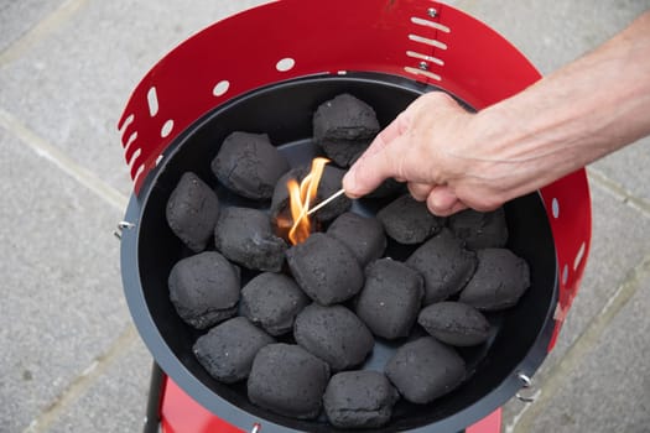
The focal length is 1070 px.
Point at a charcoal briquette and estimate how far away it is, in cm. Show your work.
Location: (192, 212)
Endpoints: (190, 172), (196, 251)
Size in pixels = √((196 − 190)² + (251 − 172)²) = 79 px
Real size ≈ 6.1 cm
Distance from the camera = focal length × real size ÷ size in pixels = 1070 × 6.1 ÷ 79 = 82.6 cm
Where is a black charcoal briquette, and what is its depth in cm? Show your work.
Location: (287, 381)
Endpoints: (253, 364), (321, 396)
Size in pixels = √((321 − 253)² + (396 − 364)²) = 75 px
Real size ≈ 5.3 cm
Distance from the camera = focal length × real size ÷ size in pixels = 1070 × 5.3 ÷ 75 = 75.6 cm
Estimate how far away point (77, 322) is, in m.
1.06
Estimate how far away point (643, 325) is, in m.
1.06
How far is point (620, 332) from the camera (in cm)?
106.0
